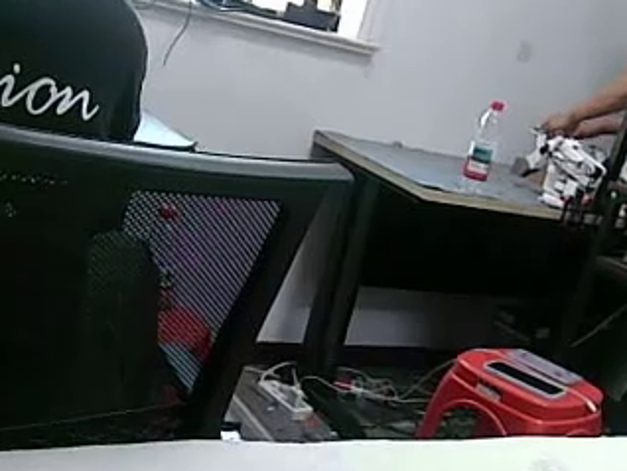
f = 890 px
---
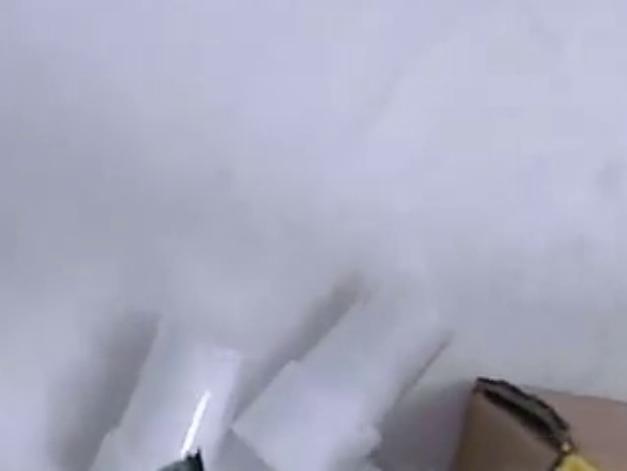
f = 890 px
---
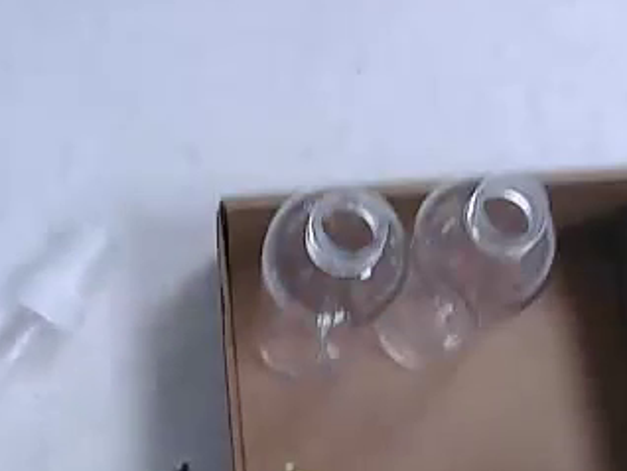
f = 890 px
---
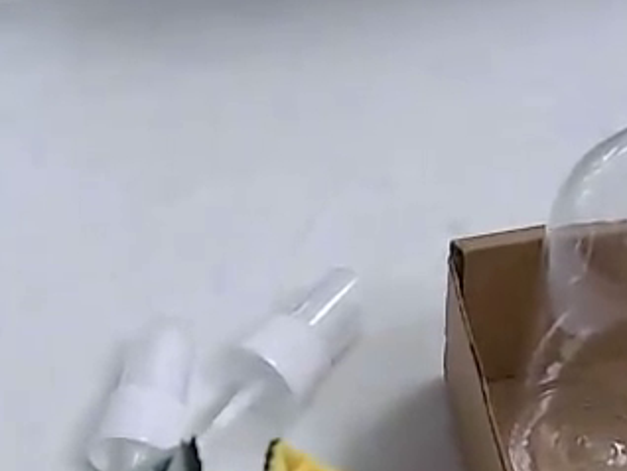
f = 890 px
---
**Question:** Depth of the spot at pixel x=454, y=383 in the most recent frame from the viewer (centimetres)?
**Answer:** Roughly 23 cm.

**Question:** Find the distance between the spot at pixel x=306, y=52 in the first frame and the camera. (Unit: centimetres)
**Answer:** Approximately 250 cm.

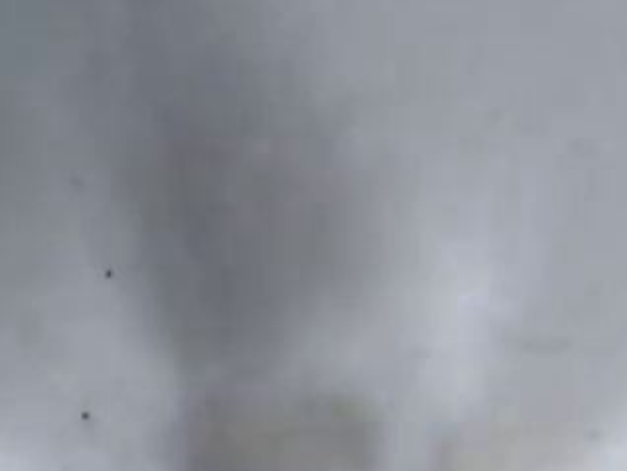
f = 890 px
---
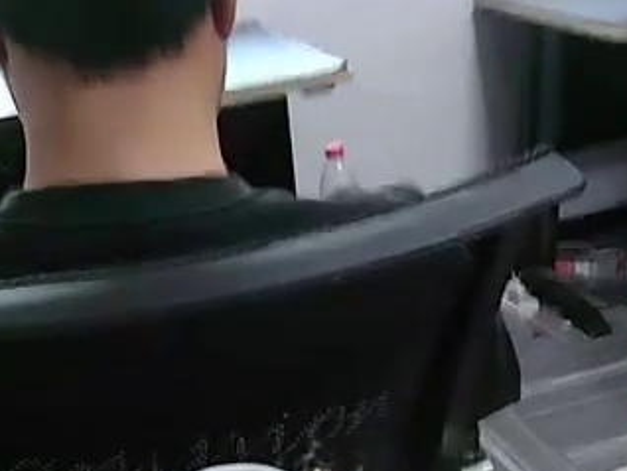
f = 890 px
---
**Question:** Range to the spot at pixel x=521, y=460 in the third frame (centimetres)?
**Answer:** 32 cm.

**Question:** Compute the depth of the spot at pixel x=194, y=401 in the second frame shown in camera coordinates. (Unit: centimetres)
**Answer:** Depth: 16 cm.

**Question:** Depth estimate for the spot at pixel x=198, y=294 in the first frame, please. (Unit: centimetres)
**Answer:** Depth: 71 cm.

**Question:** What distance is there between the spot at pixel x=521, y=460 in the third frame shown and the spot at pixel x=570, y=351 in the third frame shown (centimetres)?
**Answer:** Looks like 5 cm.

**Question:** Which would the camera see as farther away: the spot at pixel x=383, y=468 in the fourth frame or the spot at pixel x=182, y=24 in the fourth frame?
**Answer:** Farther: the spot at pixel x=182, y=24 in the fourth frame

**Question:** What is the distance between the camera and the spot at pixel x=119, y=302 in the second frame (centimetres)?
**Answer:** It's about 16 cm away.

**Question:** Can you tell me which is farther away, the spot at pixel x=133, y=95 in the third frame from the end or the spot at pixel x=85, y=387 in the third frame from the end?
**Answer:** The spot at pixel x=133, y=95 in the third frame from the end, I'd say.

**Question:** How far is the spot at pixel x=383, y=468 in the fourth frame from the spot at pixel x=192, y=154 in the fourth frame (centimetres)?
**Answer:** Just about 15 cm.

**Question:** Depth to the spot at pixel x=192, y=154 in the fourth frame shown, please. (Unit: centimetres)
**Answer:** The camera is 33 cm from the spot at pixel x=192, y=154 in the fourth frame shown.

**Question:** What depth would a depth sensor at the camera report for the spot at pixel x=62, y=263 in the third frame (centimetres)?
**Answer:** About 32 cm.

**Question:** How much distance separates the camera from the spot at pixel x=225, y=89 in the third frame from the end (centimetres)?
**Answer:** Maybe 36 cm.

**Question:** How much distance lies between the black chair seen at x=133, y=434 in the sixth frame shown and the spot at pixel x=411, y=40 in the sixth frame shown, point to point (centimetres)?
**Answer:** ~172 cm

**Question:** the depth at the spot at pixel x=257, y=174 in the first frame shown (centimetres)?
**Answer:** Around 67 cm.

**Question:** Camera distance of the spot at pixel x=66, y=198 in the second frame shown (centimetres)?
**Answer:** 16 cm.

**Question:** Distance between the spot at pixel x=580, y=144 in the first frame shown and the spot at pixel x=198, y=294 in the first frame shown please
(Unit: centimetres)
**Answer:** Roughly 225 cm in a straight line.

